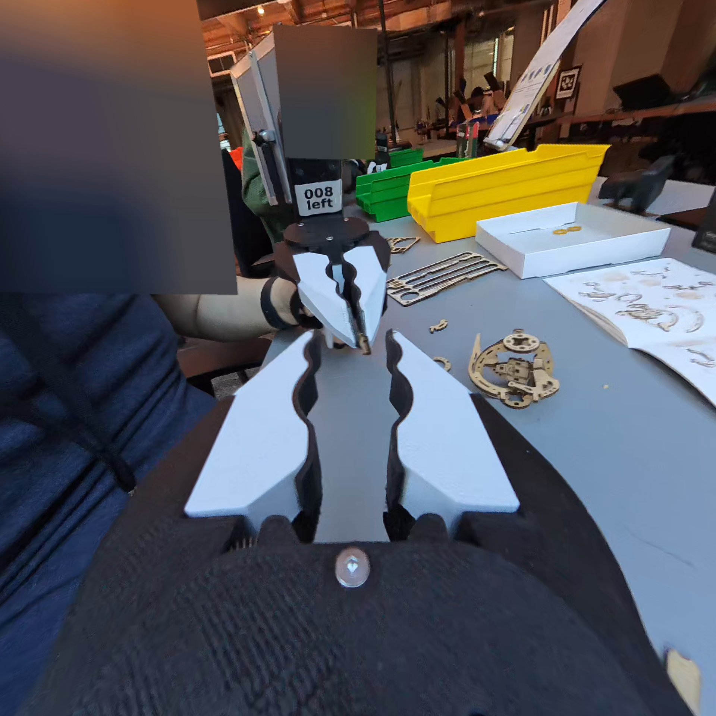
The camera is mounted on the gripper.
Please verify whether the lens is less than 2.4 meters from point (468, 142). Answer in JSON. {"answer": true}
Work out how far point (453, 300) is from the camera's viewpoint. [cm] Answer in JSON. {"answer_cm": 38.1}
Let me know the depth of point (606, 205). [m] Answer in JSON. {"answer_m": 0.566}
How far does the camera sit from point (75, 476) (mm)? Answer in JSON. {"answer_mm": 200}
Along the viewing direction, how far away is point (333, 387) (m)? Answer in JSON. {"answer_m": 0.289}
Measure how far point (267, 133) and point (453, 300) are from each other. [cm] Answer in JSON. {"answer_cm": 65.4}
